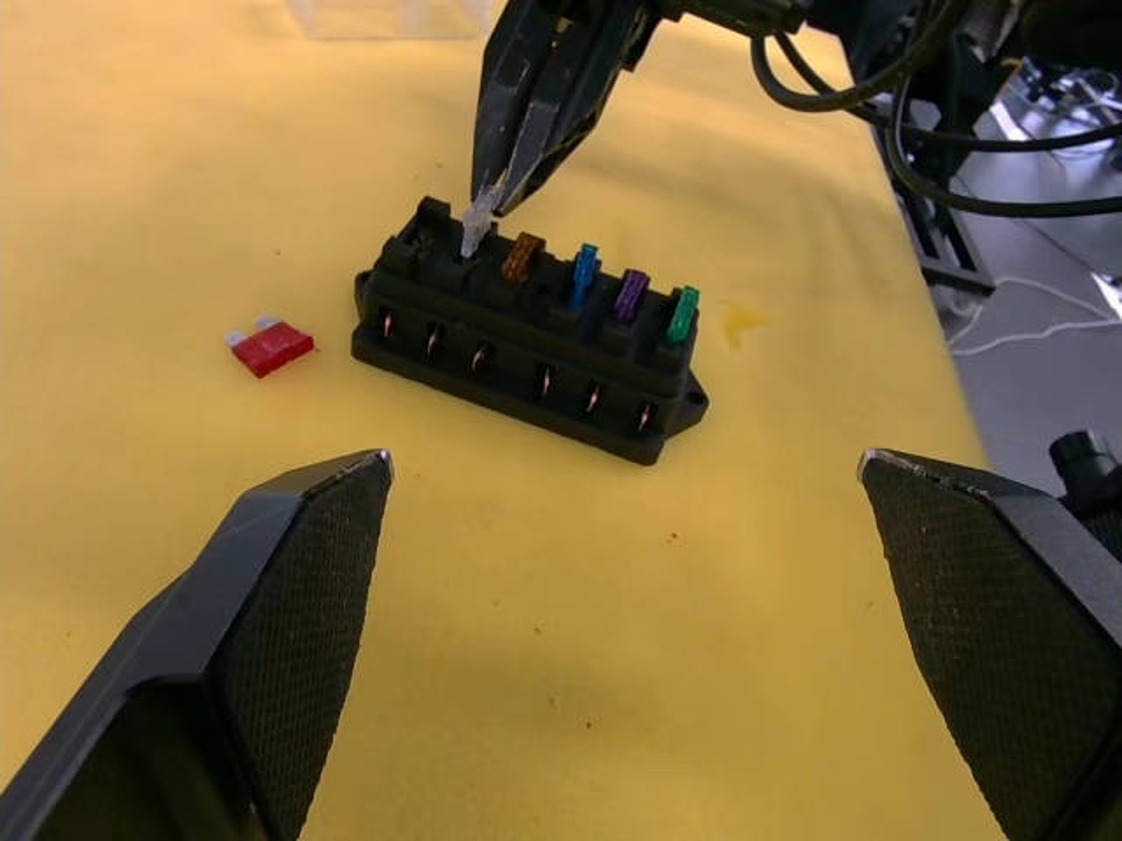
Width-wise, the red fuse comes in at 18 mm.
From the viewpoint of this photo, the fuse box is 188 mm away.
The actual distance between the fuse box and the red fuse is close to 73 mm.
